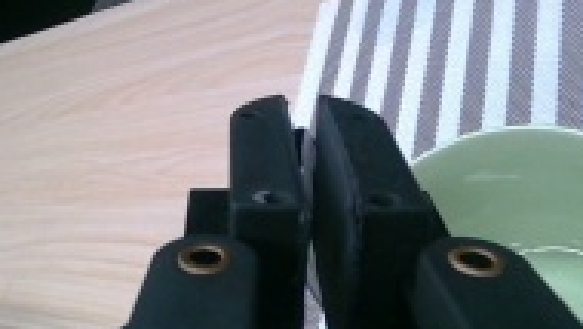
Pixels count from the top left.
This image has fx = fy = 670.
### depth of the bowl located at (578, 229)
No need to be exact.
~255mm

### depth of the spot at (480, 47)
No need to be exact.
~352mm

### depth of the spot at (406, 229)
No need to be exact.
~76mm

### depth of the spot at (296, 272)
No need to be exact.
~78mm

### depth of the spot at (412, 121)
No need to be exact.
~354mm

### depth of the spot at (513, 63)
No need to be exact.
~337mm

